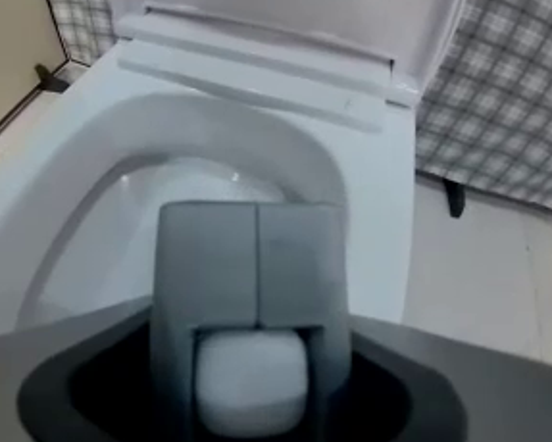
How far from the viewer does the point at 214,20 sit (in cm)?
26.8

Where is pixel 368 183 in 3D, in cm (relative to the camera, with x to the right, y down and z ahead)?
(7.9, -3.0, 24.4)

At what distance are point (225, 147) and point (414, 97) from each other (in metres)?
0.219

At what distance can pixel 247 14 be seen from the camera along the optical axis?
0.256 m

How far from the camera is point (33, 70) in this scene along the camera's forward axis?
2.302 ft

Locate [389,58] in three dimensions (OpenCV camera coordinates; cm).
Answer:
(12.5, -16.5, 26.9)

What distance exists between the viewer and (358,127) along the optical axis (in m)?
0.270

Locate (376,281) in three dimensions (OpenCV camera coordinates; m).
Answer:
(0.069, 0.043, 0.203)

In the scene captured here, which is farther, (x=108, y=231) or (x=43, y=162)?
(x=108, y=231)

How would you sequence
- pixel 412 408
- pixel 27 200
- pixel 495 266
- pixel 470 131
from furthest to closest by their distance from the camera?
pixel 495 266 → pixel 470 131 → pixel 27 200 → pixel 412 408

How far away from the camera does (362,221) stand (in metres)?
0.225

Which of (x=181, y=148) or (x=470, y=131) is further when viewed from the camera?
(x=470, y=131)

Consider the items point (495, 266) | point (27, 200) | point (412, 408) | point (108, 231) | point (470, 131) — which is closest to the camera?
point (412, 408)

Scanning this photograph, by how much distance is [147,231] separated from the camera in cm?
37.1

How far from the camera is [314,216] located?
0.079 m

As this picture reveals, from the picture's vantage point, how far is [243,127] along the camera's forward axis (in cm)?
30.0

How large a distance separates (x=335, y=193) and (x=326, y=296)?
0.188 meters

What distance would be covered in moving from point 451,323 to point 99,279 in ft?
2.347

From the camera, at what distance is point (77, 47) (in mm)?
751

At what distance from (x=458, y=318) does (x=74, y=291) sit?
0.763m

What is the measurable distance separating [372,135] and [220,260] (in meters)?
0.244

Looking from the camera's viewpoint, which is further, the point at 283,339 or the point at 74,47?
the point at 74,47

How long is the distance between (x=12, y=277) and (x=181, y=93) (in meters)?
0.242
